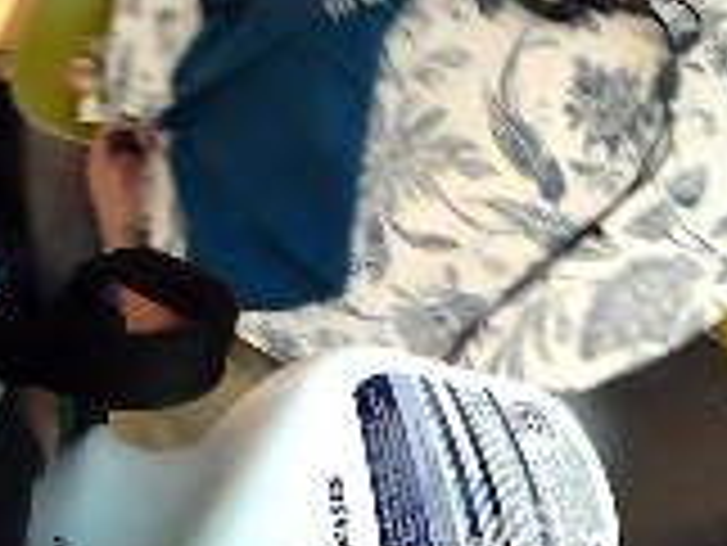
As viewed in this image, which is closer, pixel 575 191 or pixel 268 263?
pixel 575 191

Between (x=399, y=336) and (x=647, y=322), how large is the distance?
0.22 metres

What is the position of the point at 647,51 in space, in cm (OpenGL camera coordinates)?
(19.6, 16.8, -16.1)

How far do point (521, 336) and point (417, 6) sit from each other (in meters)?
0.29

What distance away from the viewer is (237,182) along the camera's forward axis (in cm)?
30.3

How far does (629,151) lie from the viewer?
18.8 centimetres

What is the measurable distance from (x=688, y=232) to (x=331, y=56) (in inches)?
12.16

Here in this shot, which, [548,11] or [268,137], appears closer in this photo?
[548,11]

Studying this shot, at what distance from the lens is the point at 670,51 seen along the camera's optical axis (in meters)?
0.15

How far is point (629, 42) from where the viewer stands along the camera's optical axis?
16.5 cm

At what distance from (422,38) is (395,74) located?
0.04 meters

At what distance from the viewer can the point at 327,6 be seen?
209 millimetres

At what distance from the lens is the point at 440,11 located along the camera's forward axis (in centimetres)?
22.1

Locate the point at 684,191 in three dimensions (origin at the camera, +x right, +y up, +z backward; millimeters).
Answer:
(233, 62, -175)

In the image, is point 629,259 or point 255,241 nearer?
point 629,259

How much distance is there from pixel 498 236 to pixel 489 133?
81mm

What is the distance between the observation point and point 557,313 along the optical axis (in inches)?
9.54

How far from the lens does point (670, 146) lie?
0.17 meters

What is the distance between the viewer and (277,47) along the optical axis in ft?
0.78

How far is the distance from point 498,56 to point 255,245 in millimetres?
260

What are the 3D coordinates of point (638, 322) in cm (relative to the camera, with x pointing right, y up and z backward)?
(21.8, -4.3, -21.4)
